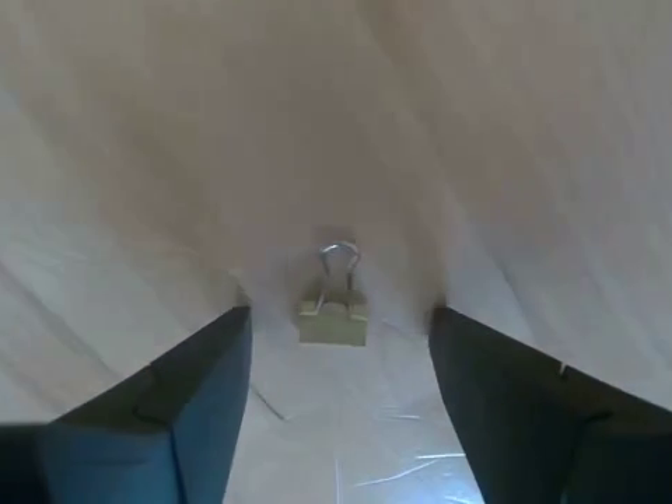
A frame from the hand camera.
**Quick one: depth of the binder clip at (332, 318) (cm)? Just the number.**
10.5

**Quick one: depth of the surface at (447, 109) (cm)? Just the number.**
9.2

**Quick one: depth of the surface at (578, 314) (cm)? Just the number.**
11.2

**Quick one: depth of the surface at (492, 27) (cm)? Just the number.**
8.6

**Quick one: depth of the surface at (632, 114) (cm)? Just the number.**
9.4

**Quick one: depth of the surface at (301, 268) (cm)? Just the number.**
10.4

